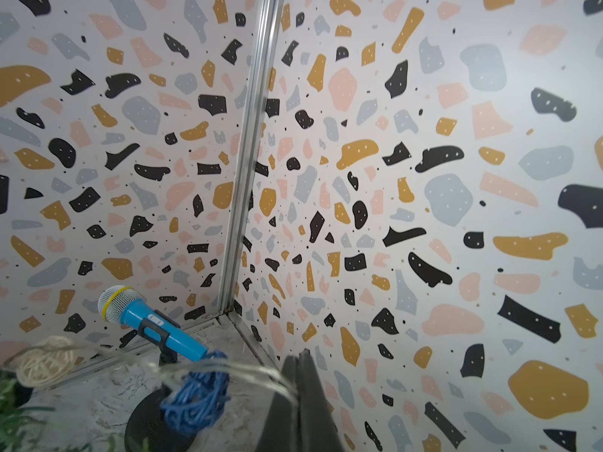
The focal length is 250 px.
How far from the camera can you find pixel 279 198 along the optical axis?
54.9cm

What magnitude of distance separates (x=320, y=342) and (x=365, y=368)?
0.330 ft

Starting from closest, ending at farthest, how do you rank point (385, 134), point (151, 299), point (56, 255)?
point (385, 134) < point (56, 255) < point (151, 299)

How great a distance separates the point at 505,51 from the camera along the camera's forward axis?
0.27 meters

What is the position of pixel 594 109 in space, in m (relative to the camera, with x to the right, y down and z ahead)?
(0.271, -0.101, 0.237)

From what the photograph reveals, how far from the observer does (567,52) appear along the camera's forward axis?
9.62 inches

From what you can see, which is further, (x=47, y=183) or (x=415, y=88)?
(x=47, y=183)

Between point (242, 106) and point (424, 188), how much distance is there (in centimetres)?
40.3

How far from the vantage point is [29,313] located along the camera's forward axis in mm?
442

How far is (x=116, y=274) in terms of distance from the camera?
1.685 ft

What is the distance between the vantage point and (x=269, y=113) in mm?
541

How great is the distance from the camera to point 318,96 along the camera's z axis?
1.467ft

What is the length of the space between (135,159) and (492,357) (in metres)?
0.61

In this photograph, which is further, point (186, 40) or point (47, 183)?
point (186, 40)

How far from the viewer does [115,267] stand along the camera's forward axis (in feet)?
1.67

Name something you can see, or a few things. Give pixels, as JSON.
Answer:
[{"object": "blue wicker ball", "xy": [197, 394]}]

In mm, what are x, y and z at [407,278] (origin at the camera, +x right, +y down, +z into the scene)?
(154, 72, 372)

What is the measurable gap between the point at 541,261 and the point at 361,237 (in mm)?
214
